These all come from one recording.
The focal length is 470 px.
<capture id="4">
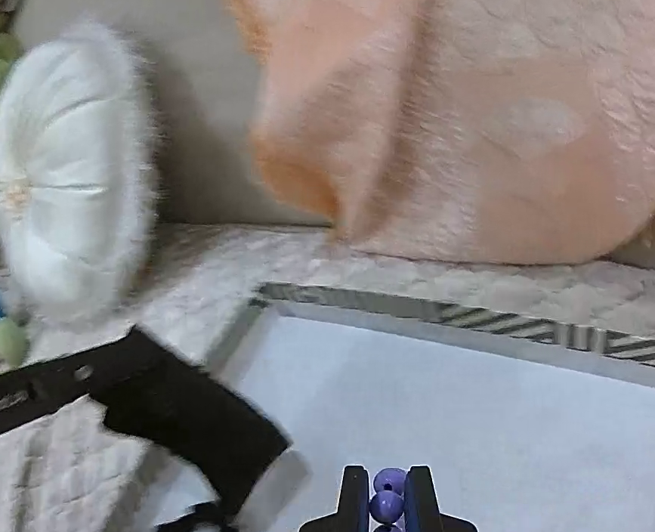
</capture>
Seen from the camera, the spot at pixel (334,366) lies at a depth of 12.3 inches.
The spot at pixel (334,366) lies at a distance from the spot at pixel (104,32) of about 18.6 inches.
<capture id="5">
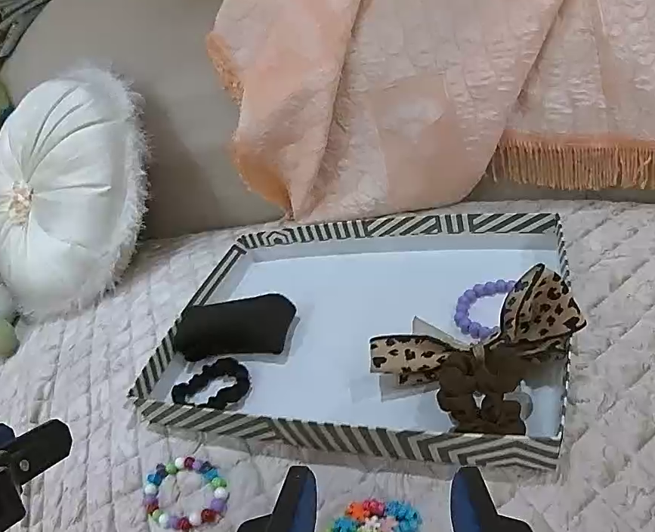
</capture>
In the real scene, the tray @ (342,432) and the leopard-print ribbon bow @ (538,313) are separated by 5.6 inches, point to point.
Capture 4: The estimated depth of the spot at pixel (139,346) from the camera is 8.2 inches.
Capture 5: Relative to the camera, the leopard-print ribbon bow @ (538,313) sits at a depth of 10.7 inches.
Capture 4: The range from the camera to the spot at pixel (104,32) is 18.1 inches.
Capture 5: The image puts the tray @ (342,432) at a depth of 10.4 inches.
